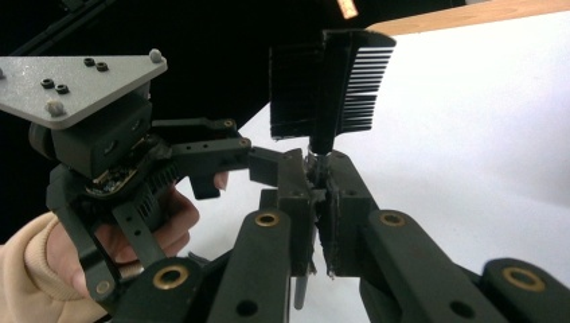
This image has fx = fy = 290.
black plastic comb (x, y): (332, 81)
pixel (324, 81) camera range: 8 cm.
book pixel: Not in frame.
